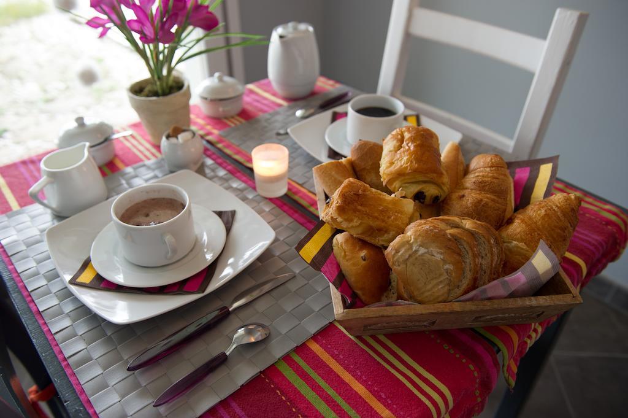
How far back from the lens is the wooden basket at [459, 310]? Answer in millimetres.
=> The camera is 513 mm from the wooden basket at [459, 310].
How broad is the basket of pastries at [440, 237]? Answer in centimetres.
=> About 25.4 cm, judging by the image.
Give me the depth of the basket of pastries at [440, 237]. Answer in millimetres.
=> Maybe 524 mm.
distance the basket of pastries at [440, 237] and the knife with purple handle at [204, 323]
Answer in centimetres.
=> Roughly 24.6 cm.
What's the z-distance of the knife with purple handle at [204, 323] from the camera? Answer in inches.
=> Roughly 22.6 in.
